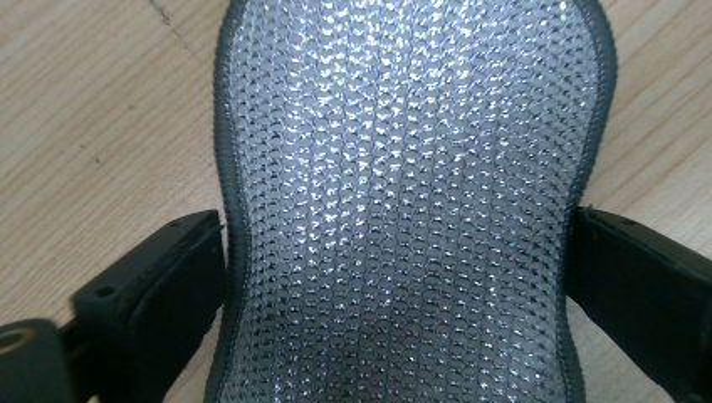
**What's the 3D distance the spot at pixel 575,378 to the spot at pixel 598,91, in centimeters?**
6.2cm

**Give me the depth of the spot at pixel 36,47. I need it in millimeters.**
110mm

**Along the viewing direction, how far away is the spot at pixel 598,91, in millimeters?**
77mm

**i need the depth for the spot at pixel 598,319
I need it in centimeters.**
7.9cm

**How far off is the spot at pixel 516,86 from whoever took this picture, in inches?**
3.0in

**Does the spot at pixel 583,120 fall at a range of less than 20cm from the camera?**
yep

